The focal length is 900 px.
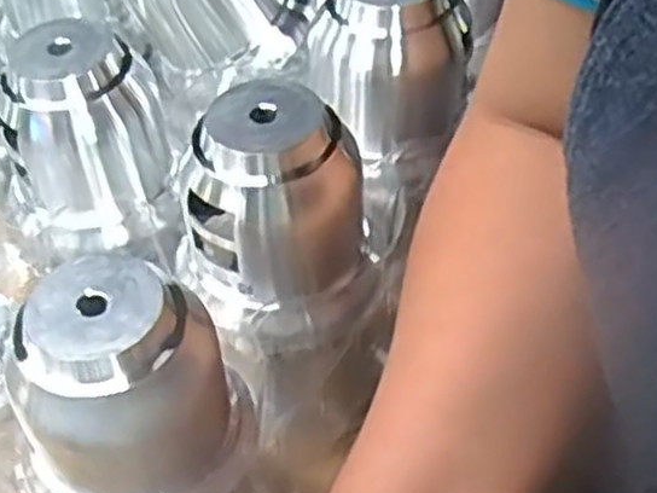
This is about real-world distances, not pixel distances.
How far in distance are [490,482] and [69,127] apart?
0.226 metres

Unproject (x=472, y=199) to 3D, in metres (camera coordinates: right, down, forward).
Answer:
(0.050, -0.016, 0.325)

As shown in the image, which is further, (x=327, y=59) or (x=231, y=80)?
(x=231, y=80)

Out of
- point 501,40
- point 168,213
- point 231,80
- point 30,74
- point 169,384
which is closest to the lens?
point 169,384

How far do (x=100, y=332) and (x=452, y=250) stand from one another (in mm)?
125

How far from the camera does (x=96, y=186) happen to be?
1.320 feet

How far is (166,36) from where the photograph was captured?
0.475 meters

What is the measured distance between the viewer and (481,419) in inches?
11.55

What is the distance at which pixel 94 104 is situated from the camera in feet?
1.249

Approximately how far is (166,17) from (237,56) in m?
0.040

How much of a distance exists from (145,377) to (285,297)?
101mm

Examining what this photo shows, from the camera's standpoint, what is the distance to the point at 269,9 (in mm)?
466

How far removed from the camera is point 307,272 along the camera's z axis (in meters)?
0.365

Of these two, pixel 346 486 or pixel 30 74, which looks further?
pixel 30 74

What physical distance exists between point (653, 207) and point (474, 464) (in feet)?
0.406

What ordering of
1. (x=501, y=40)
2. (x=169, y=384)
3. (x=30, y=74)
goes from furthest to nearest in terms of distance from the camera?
(x=30, y=74)
(x=501, y=40)
(x=169, y=384)

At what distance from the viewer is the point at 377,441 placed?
0.981 ft

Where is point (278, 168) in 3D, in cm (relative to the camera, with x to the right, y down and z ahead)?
(-1.9, -2.9, 34.0)

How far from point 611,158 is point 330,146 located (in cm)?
15.2

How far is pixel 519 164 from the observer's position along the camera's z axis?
316mm

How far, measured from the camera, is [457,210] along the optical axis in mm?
328

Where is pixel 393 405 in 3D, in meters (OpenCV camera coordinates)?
(0.022, 0.054, 0.304)

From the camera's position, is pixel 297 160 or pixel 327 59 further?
pixel 327 59
